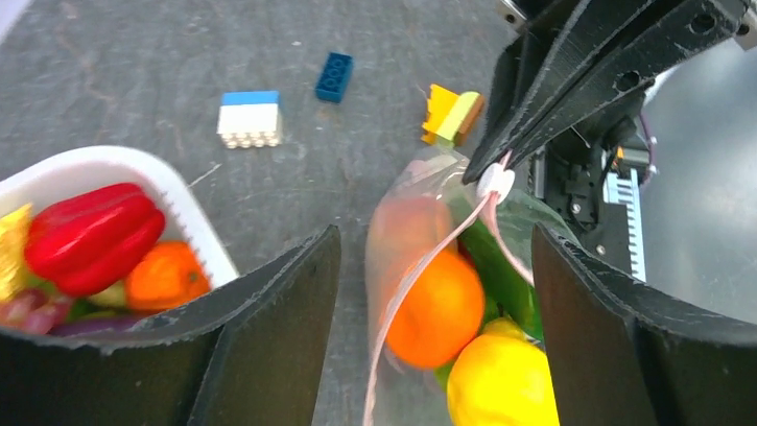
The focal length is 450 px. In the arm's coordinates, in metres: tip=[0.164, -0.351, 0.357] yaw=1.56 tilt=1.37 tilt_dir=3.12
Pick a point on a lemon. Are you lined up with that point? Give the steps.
Lemon: at (502, 384)
Spot straight below the gripper: (428, 316)
Offset right in the image ~ 0.041 m
Offset up in the image ~ -0.040 m
Image right, in the arm's axes = (cos(yaw), sin(yaw)) = (cos(1.56), sin(1.56)) = (0.011, 1.000)
Image up, in the arm's axes = (-sin(yaw), cos(yaw)) = (-1.000, 0.011)
Move = offset right * image right + offset up * image up = 0.041 * (0.011, 1.000) + (-0.040) * (-1.000, 0.011) = (0.040, 0.041) m
Goal = tip + move = (0.164, -0.351) + (0.040, 0.041) = (0.204, -0.310) m
Distance to move = sqrt(0.040**2 + 0.041**2) = 0.057 m
Lined up (within 0.02 m)? 0.057 >= 0.02, so no
